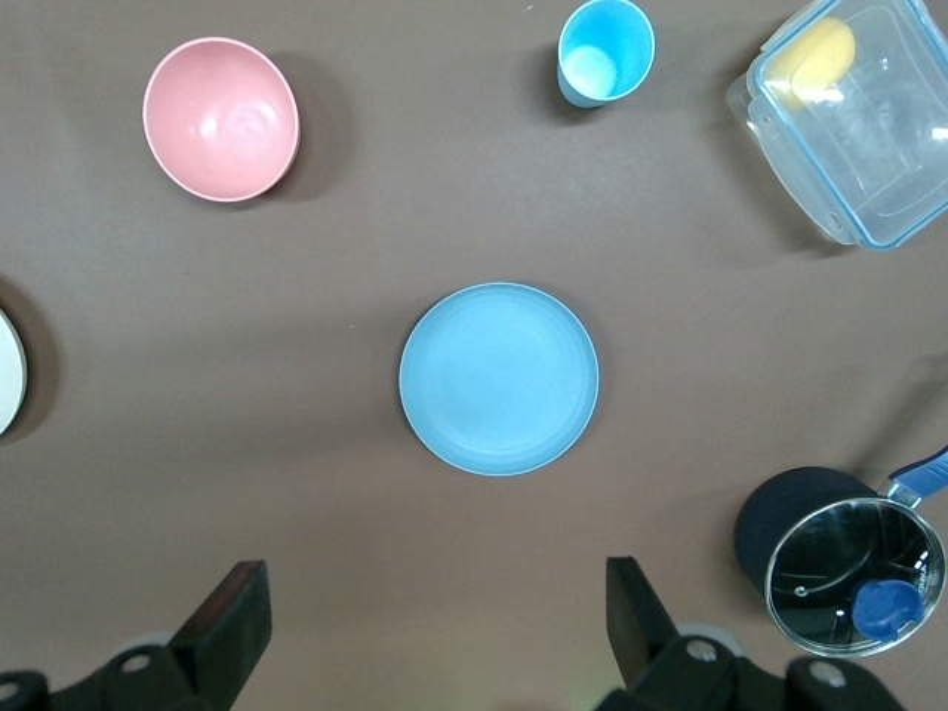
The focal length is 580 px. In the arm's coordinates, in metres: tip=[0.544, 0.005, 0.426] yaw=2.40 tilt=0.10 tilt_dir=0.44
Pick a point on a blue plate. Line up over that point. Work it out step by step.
Blue plate: pixel (498, 378)
Spot straight below the gripper: (478, 330)
Offset right in the image ≈ 0.020 m
Offset up in the image ≈ -0.050 m
Image right, in the arm's axes = (cos(yaw), sin(yaw)) = (cos(2.40), sin(2.40)) = (-0.737, 0.675)
Image up, in the arm's axes = (-sin(yaw), cos(yaw)) = (-0.675, -0.737)
Move = offset right × image right + offset up × image up = 0.020 × (-0.737, 0.675) + (-0.050) × (-0.675, -0.737) = (0.019, 0.050) m
Goal = tip + move = (0.544, 0.005) + (0.019, 0.050) = (0.563, 0.055) m
Length of the move = √(0.019² + 0.050²) = 0.053 m
Lined up already (within 0.02 m)? 0.053 ≥ 0.02, so no
